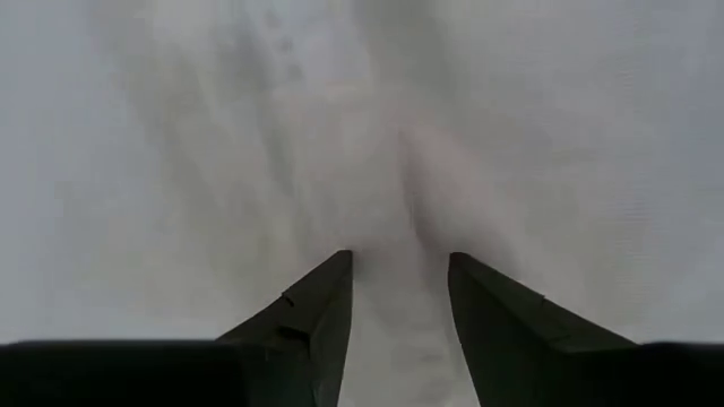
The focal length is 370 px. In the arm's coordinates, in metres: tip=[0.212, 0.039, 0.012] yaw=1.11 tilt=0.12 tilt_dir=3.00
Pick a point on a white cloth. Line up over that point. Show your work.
White cloth: pixel (385, 170)
Where the gripper would land: (396, 249)
Error right in the image ≈ -0.004 m
Error up in the image ≈ 0.027 m
Image right, in the arm's axes = (cos(yaw), sin(yaw)) = (cos(1.11), sin(1.11)) = (0.445, 0.896)
Image up, in the arm's axes = (-sin(yaw), cos(yaw)) = (-0.896, 0.445)
Move = error right * image right + error up * image up = -0.004 * (0.445, 0.896) + 0.027 * (-0.896, 0.445) = (-0.026, 0.008) m
New position = tip + move = (0.212, 0.039) + (-0.026, 0.008) = (0.186, 0.047) m
Length of the move = sqrt((-0.026)^2 + 0.008^2) = 0.027 m
Lined up already (within 0.02 m)? 0.027 >= 0.02, so no
